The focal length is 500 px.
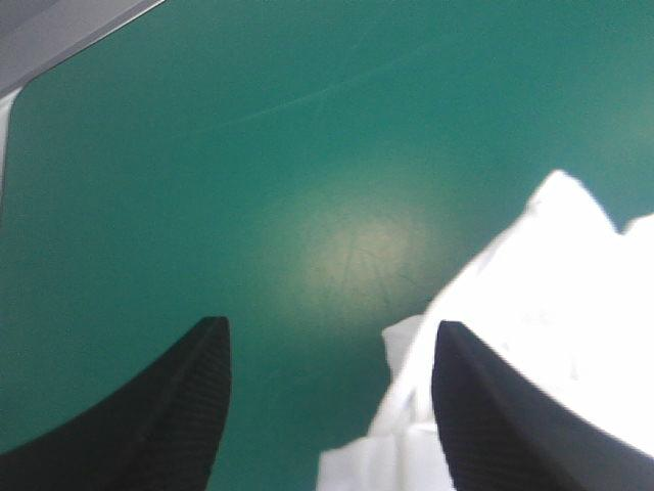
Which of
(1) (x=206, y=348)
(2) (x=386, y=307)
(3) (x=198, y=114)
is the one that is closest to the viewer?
(1) (x=206, y=348)

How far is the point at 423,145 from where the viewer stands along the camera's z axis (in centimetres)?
30.7

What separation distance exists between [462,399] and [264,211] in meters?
0.246

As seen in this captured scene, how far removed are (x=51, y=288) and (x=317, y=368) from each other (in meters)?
0.217

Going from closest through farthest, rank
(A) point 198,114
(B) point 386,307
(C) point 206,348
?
1. (C) point 206,348
2. (B) point 386,307
3. (A) point 198,114

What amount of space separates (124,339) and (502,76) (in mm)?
290

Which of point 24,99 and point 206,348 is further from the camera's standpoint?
point 24,99

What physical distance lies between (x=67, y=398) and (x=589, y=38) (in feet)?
1.277

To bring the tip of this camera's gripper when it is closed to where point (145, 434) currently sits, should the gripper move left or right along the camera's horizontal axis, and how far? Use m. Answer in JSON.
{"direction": "left", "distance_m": 0.027}

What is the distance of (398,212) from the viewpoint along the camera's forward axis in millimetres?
298

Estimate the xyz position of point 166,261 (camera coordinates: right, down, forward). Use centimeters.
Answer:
(-10.9, 2.7, 34.4)

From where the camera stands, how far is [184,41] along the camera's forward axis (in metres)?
0.422

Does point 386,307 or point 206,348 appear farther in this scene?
point 386,307

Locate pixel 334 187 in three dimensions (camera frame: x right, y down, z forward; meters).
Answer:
(0.006, -0.022, 0.319)

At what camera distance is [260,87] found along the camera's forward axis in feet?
1.222

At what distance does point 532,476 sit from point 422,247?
0.219 metres

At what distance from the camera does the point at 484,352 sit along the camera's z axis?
0.331 feet

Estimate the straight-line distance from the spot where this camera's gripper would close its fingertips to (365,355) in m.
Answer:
0.158

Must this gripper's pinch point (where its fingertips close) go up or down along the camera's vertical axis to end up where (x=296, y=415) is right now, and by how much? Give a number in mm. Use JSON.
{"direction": "down", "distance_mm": 73}

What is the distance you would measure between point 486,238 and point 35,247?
1.093 ft

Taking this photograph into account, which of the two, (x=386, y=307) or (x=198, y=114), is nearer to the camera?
(x=386, y=307)

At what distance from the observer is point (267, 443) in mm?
275

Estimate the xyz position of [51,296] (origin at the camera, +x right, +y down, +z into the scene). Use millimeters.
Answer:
(-198, 54, 368)

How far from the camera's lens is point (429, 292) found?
0.274m

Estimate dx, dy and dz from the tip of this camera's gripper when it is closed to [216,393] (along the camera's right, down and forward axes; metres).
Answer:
(-0.025, 0.004, -0.015)

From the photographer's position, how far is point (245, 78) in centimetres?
38.1

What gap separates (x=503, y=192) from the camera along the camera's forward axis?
0.279 meters
